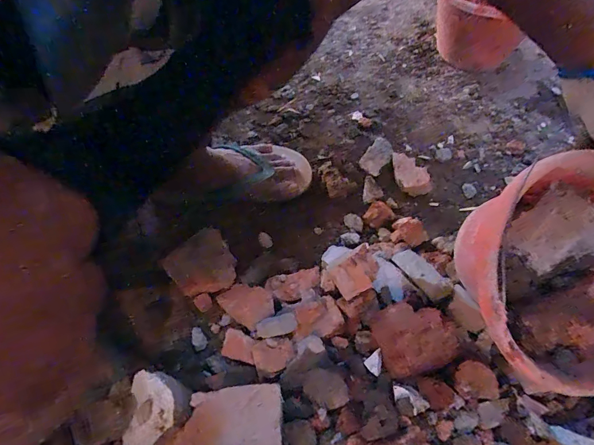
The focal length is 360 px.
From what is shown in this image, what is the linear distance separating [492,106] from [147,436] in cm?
78.3

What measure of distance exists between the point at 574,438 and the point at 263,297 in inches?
15.78

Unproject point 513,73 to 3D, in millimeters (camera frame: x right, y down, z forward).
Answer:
(477, -329, 765)

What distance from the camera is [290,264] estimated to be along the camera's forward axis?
1.890 ft

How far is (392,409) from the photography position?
0.392 m

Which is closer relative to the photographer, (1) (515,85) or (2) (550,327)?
(2) (550,327)

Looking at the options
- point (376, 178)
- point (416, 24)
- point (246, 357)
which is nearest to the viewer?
point (246, 357)

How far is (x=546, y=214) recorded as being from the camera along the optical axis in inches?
15.78

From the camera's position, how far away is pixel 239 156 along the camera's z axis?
0.603 meters

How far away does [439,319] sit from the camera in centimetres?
43.1

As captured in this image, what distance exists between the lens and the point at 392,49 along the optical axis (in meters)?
0.794

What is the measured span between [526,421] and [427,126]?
514mm

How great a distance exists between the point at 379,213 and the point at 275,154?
0.676 ft

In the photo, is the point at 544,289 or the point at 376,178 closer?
the point at 544,289

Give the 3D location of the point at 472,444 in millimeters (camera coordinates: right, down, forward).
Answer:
(199, 251, 396)

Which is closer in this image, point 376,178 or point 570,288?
point 570,288

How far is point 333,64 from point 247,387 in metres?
0.650

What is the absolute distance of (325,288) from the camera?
0.501 meters

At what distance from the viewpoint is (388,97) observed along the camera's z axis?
72.7 cm

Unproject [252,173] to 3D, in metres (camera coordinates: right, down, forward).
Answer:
(-0.071, -0.080, 0.603)

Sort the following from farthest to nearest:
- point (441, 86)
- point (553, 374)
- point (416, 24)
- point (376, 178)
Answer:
point (416, 24) > point (441, 86) > point (376, 178) > point (553, 374)

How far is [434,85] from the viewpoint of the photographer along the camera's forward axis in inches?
28.98

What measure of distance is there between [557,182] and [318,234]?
1.132 ft
